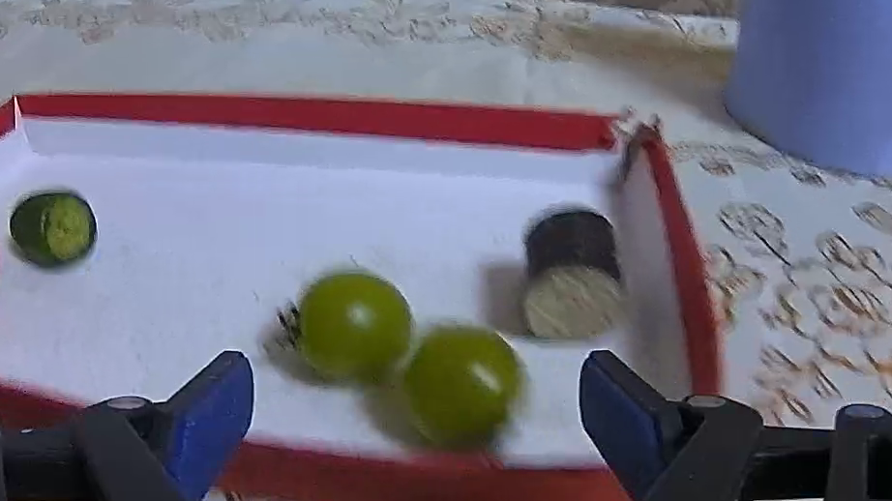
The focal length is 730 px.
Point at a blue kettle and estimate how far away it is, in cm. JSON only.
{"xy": [858, 43], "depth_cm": 31.7}
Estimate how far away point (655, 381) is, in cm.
21.0
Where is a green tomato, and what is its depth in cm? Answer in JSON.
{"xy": [460, 383], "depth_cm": 18.8}
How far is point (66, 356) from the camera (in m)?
0.22
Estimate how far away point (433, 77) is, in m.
0.45
